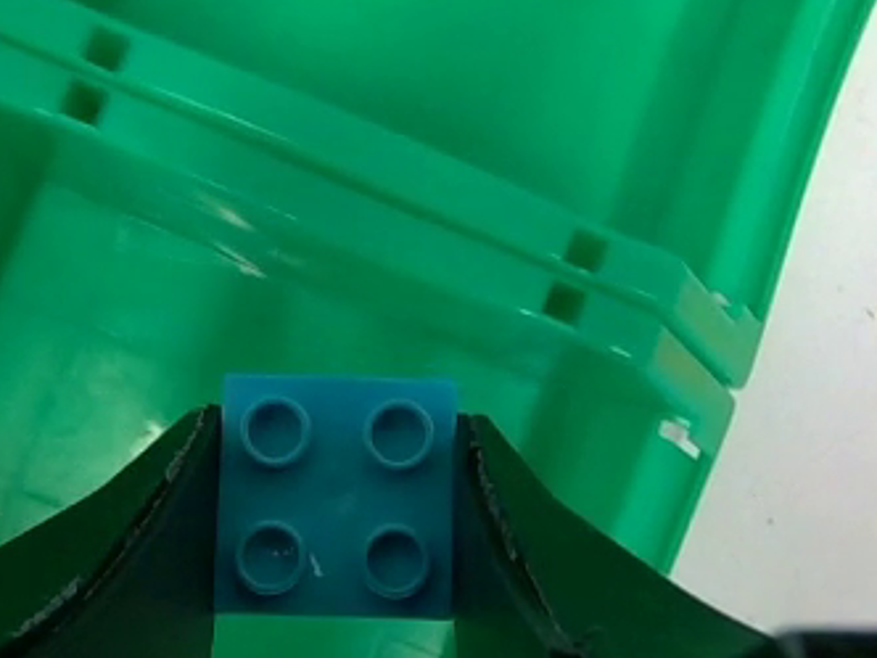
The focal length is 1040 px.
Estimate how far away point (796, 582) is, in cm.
26.2
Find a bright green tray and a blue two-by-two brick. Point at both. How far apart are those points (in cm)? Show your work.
Bright green tray: pixel (331, 175), depth ≈ 17.7 cm
Blue two-by-two brick: pixel (342, 495), depth ≈ 13.4 cm
Difference in the image plane ≈ 4.7 cm
Depth difference = 17.7 − 13.4 = 4.3 cm
Distance = √(difference in the image plane² + depth difference²) = √(4.7² + 4.3²) = 6.4 cm
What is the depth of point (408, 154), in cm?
17.8
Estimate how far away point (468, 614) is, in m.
0.114
